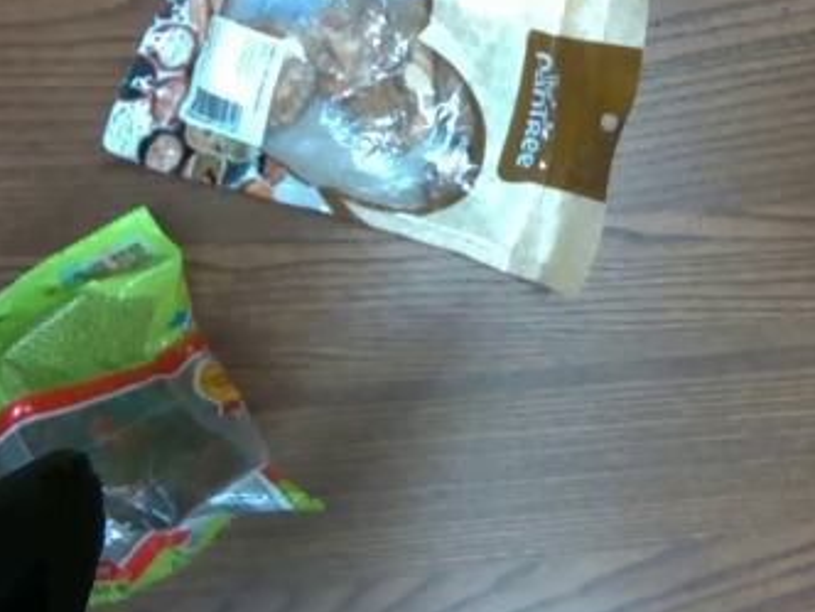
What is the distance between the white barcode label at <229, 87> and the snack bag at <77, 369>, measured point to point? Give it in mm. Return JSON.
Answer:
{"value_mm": 129}
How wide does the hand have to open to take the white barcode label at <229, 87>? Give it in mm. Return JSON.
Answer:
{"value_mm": 35}
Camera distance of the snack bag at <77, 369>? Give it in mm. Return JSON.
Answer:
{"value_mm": 308}
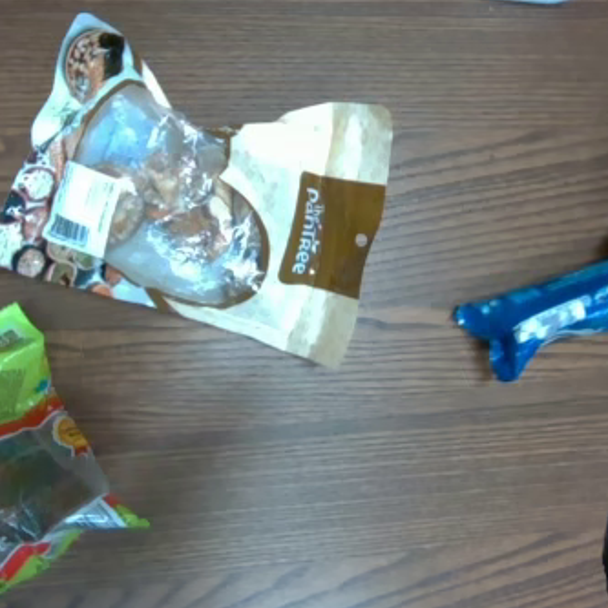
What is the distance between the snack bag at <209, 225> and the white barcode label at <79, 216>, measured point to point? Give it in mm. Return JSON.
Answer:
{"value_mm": 74}
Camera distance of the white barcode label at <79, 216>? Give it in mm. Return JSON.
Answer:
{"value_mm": 341}
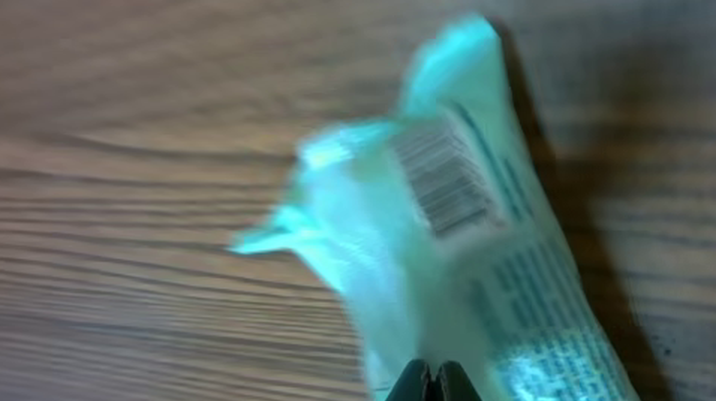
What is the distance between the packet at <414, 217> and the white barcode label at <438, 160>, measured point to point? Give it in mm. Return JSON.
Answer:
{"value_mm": 16}
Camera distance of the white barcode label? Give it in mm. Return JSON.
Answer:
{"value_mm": 115}
